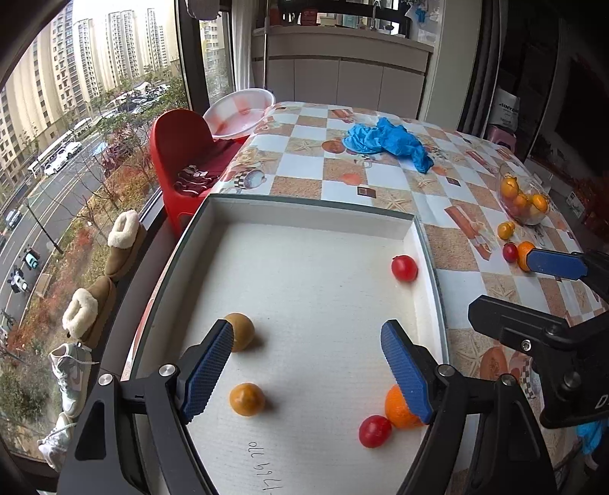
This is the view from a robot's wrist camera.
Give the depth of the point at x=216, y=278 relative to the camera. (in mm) 195 mm
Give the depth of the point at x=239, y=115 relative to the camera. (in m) 1.075 m
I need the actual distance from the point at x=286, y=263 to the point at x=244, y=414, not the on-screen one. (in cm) 13.1 cm
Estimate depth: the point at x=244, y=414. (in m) 0.118 m
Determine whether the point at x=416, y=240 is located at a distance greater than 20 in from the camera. No
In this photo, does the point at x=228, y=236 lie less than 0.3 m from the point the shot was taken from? Yes
